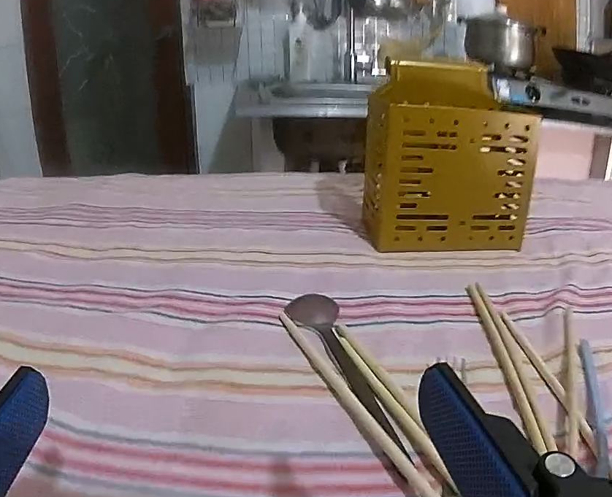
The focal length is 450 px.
**Question:** How far is the metal spoon seen at <313, 310> from where the picture was taken in cm? A rough figure will do. Reply in plain English.
**Answer:** 31 centimetres.

**Question:** Estimate how far the pale blue plastic spoon seen at <594, 406> lies from the yellow slotted utensil holder seen at <450, 169> in the physical scene. [cm] A rough figure will do. Reply in plain English.
**Answer:** The distance is about 23 centimetres.

**Question:** For this image, determine the depth of the surface at <386, 172>. [cm] A rough figure will do. Reply in plain English.
**Answer:** 37 centimetres, roughly.

**Question:** The surface at <52, 175> vs the pale blue plastic spoon seen at <594, 406>: is the first one nearer the camera? Write 1 for yes and 0 for no.
**Answer:** 0

